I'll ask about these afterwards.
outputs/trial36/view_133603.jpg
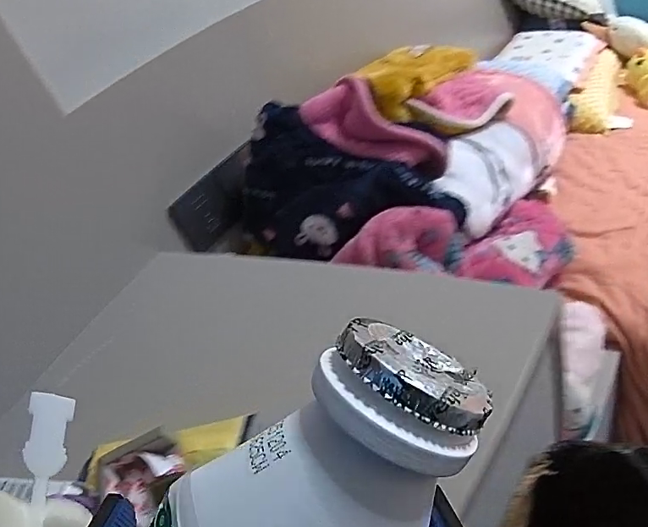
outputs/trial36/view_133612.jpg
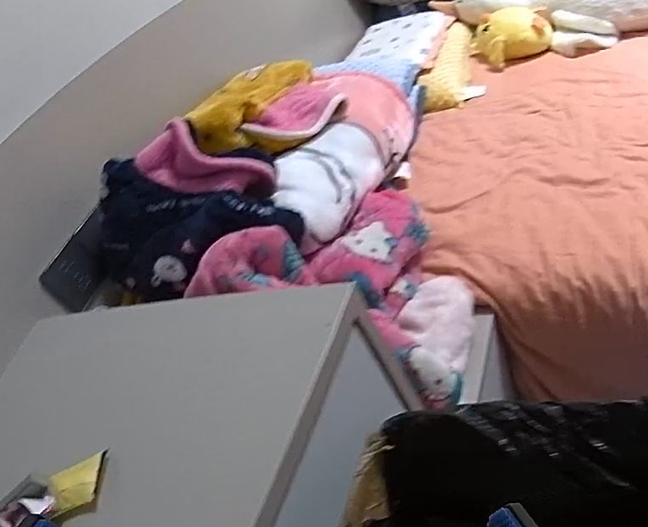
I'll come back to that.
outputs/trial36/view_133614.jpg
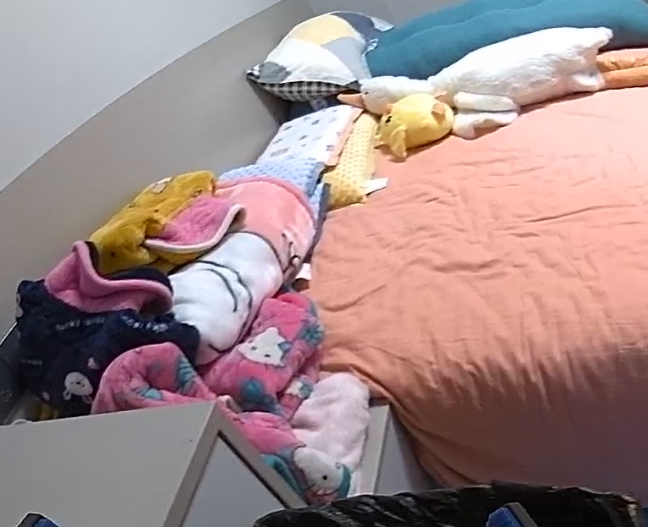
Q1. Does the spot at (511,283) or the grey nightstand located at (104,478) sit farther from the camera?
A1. the spot at (511,283)

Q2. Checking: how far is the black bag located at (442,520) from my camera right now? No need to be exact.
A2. 34 centimetres

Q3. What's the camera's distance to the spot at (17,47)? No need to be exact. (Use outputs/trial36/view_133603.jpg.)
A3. 48 centimetres

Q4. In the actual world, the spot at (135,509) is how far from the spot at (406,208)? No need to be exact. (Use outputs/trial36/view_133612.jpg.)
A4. 59 centimetres

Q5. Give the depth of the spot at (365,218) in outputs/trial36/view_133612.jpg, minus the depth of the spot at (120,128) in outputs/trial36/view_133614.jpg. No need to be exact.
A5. -30 centimetres

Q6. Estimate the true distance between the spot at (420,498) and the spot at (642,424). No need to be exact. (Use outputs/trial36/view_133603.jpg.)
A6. 76 centimetres

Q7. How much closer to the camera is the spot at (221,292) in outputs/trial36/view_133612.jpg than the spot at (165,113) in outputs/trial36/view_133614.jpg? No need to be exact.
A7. 71 centimetres

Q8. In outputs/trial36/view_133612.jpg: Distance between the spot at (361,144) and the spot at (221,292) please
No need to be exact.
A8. 42 centimetres

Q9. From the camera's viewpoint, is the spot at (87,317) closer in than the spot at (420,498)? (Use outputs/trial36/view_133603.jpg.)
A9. no

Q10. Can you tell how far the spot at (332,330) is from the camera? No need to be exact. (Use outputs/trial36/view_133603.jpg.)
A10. 39 centimetres

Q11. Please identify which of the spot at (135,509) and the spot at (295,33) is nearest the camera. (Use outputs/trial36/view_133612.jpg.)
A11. the spot at (135,509)

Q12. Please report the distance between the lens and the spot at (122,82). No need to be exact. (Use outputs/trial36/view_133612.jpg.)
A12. 81 centimetres

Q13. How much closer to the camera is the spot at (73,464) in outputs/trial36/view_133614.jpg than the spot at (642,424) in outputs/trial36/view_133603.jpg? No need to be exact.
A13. 24 centimetres

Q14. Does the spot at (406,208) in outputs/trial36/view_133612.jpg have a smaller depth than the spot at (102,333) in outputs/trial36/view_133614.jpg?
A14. no

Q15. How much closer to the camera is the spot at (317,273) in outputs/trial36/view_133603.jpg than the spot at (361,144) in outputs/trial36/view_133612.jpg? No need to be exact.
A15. 38 centimetres

